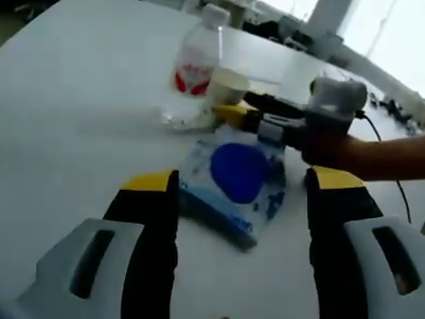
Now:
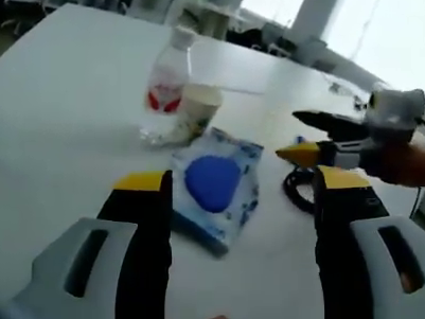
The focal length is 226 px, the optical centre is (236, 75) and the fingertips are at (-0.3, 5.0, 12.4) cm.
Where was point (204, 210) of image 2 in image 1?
[230, 200]
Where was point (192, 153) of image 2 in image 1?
[217, 140]
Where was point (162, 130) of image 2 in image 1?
[186, 115]
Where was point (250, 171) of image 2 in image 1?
[276, 161]
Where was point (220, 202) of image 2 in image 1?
[247, 193]
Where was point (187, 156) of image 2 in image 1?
[211, 143]
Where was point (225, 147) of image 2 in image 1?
[251, 136]
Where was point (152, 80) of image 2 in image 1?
[179, 60]
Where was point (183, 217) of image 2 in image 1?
[209, 207]
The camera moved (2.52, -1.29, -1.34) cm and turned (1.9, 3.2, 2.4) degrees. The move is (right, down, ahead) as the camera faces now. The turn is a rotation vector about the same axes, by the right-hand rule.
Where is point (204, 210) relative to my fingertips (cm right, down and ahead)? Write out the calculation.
Match in image 1: (230, 200)
Lens distortion: too large to triangulate
Depth ≈ 23.3 cm
Right of the camera ≈ -3.9 cm
Down from the camera ≈ 16.1 cm
From the fingertips = (right, down, depth) - fingertips = (-3.9, 16.1, 23.3) - (-0.3, 5.0, 12.4) = (-3.6, 11.1, 10.9) cm
Between the fingers? no
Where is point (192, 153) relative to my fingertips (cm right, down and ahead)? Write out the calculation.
Match in image 1: (217, 140)
Lens distortion: too large to triangulate
Depth ≈ 31.5 cm
Right of the camera ≈ -6.6 cm
Down from the camera ≈ 11.4 cm
From the fingertips = (right, down, depth) - fingertips = (-6.6, 11.4, 31.5) - (-0.3, 5.0, 12.4) = (-6.3, 6.4, 19.1) cm
Between the fingers? no
